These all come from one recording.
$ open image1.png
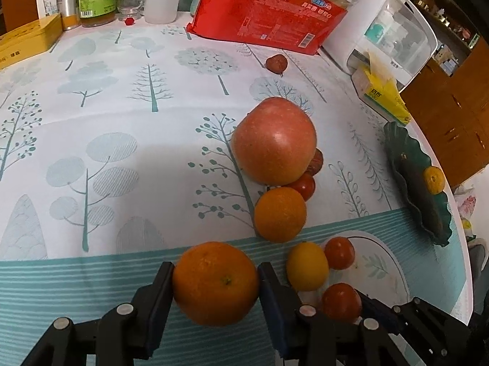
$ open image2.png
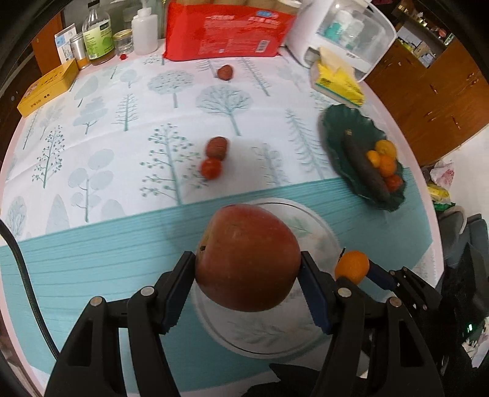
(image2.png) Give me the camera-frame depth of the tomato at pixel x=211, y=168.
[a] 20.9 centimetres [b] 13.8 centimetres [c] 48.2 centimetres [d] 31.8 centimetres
[a] 20.9 centimetres
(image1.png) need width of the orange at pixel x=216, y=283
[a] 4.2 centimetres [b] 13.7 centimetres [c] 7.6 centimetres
[a] 4.2 centimetres
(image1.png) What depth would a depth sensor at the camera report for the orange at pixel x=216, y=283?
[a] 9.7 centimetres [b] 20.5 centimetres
[a] 9.7 centimetres
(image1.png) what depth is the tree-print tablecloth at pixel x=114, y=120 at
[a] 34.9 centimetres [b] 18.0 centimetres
[b] 18.0 centimetres
